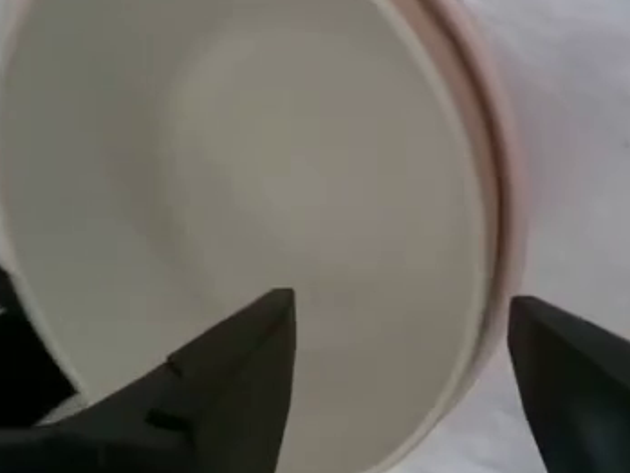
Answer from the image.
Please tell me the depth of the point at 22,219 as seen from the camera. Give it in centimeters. About 21.3 centimeters
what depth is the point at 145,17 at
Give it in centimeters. About 19.8 centimeters
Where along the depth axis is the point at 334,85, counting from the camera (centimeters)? About 22.4 centimeters
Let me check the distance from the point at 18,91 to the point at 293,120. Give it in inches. About 3.8 inches
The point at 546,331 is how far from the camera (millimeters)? About 85 millimeters
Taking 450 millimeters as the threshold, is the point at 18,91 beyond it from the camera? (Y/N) N
